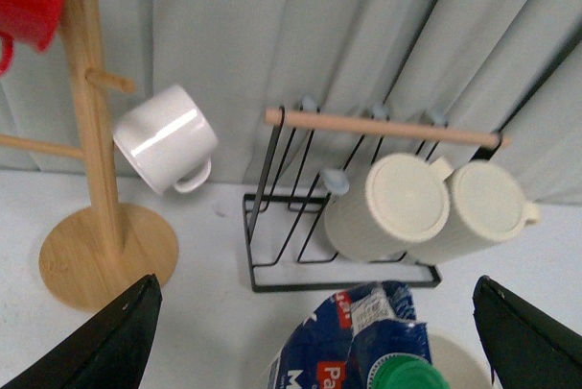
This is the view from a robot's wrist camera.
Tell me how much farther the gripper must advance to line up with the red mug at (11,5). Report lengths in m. The red mug at (11,5) is 0.115 m ahead.
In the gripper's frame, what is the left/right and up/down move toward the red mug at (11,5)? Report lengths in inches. Go 5.0 in to the left and 2.3 in up.
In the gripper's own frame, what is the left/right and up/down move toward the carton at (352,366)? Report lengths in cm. The alignment correction needed for the carton at (352,366) in the gripper's frame is 2.9 cm to the right and 9.7 cm down.
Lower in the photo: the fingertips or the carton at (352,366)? The carton at (352,366) is lower in the photo.
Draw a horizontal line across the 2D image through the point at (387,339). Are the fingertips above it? Yes.
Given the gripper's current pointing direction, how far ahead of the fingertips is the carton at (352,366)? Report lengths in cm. Around 4.4 cm to go.
